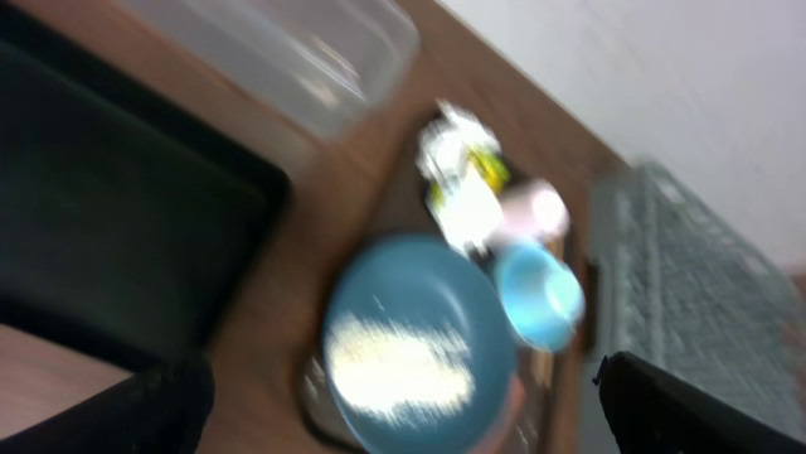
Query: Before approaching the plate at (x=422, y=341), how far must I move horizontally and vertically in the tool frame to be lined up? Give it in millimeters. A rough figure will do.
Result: right: 16, down: 210
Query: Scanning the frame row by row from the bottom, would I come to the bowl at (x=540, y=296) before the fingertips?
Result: no
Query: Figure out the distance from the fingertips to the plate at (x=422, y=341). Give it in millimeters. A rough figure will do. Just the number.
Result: 325
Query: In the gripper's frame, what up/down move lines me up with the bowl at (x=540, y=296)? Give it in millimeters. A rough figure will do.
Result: down: 177
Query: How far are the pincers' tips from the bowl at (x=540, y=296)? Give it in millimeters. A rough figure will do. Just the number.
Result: 356
